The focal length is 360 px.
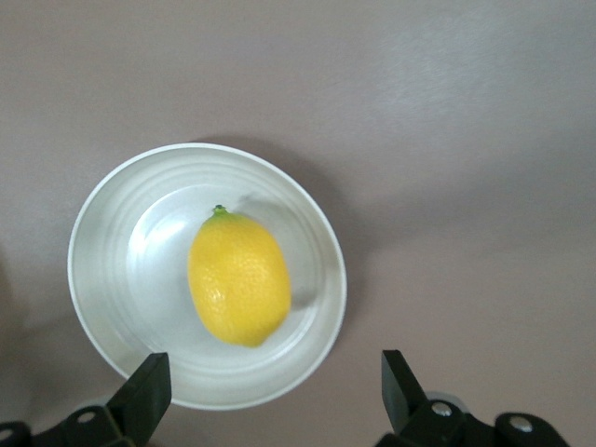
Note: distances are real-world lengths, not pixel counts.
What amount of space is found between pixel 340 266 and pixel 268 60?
0.148 meters

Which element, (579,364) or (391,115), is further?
(579,364)

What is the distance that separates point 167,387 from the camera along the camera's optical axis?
146 millimetres

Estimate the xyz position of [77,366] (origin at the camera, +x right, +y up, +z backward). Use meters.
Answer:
(-0.191, -0.121, -0.306)

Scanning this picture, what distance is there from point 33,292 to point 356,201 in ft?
0.894

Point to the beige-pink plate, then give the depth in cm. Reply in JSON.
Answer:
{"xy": [102, 279], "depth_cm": 27.2}

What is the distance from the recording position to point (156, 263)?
0.273 m

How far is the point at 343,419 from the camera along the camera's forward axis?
0.298 meters

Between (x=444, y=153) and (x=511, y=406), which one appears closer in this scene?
(x=444, y=153)

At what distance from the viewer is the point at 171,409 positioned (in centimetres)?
30.7

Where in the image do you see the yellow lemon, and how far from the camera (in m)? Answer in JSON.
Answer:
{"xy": [238, 277], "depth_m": 0.205}

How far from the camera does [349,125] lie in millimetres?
248

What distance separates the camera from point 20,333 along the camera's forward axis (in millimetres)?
304

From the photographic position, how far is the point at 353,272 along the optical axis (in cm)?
27.0

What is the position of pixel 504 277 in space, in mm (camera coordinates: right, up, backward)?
(149, -39, -262)

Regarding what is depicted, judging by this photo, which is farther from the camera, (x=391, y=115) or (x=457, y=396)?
(x=457, y=396)

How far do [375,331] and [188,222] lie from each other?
16.5cm

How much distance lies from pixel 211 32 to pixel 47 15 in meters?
0.117

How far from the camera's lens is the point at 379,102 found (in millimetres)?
244
